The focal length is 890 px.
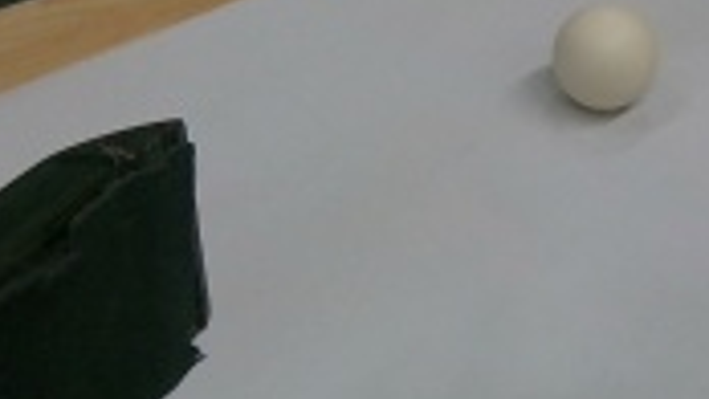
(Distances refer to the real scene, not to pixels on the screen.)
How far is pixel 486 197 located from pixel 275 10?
15.1 cm

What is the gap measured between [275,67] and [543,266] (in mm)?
150

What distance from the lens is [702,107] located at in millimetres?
325

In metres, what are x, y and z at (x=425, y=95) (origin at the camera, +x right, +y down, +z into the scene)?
(0.029, -0.041, 0.349)

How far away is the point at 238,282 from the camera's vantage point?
29.1cm

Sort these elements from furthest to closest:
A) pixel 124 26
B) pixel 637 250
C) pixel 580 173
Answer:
1. pixel 124 26
2. pixel 580 173
3. pixel 637 250

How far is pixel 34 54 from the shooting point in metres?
0.432

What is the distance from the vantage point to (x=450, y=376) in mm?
255

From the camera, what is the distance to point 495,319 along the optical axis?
268mm

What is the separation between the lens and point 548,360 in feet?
0.834

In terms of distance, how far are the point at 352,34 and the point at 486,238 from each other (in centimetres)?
13.3

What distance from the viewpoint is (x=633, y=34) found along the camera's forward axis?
12.16 inches

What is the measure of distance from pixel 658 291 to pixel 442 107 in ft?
0.382

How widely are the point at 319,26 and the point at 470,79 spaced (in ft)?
0.249

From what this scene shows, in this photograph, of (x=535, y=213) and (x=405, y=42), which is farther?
(x=405, y=42)

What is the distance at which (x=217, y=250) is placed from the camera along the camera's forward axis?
0.303m

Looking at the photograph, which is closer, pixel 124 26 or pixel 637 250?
pixel 637 250

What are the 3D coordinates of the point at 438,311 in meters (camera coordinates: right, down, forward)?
(0.026, 0.034, 0.272)

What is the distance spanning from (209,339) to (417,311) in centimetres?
6.0

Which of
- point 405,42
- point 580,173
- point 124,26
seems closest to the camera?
point 580,173

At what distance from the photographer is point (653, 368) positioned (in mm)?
247

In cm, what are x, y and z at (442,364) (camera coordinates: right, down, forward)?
(2.6, 4.7, 25.9)
